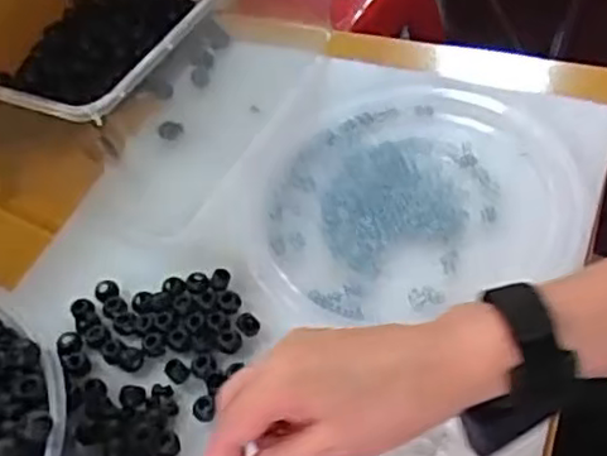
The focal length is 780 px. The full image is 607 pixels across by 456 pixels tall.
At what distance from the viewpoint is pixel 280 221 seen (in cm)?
61.6

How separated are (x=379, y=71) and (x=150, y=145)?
0.209 meters

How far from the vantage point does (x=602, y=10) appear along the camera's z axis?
57.93 inches

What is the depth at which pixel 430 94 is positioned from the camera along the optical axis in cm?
65.8

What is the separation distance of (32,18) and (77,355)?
50.0 centimetres

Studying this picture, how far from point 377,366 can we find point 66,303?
29.5 cm

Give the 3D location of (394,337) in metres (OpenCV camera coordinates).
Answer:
(0.047, 0.056, 0.402)

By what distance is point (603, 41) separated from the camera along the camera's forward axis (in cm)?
150.9

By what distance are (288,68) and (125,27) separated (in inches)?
7.56

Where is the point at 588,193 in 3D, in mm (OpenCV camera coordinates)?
(220, -26, 583)

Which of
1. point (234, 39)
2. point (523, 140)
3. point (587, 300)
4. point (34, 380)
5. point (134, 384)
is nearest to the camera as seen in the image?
point (587, 300)

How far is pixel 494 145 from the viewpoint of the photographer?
622mm

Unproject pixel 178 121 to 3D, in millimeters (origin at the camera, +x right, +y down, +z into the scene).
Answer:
(-108, -94, 711)

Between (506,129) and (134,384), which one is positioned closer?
(134,384)

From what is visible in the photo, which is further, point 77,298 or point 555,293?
point 77,298

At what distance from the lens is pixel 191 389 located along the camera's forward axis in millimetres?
537

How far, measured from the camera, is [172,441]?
1.684 feet

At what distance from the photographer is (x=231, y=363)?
21.49 inches

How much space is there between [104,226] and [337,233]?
0.621ft

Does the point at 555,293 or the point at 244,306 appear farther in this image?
the point at 244,306

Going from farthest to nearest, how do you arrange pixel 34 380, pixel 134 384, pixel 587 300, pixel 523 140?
pixel 523 140
pixel 134 384
pixel 34 380
pixel 587 300

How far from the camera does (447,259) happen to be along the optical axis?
1.836 feet

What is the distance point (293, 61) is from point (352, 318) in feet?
0.954
